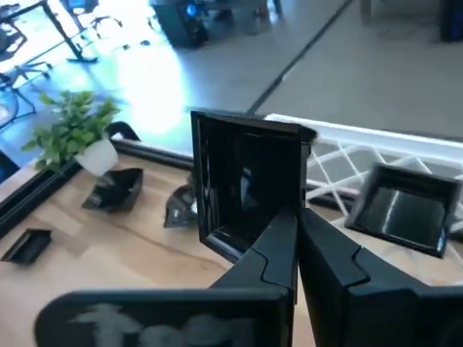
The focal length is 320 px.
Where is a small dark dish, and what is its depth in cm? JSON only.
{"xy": [406, 201], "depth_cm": 21.9}
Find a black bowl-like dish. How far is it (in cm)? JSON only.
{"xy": [116, 190], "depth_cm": 55.3}
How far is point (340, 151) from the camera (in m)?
0.291
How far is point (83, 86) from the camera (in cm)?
354.2
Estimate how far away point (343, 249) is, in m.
0.074
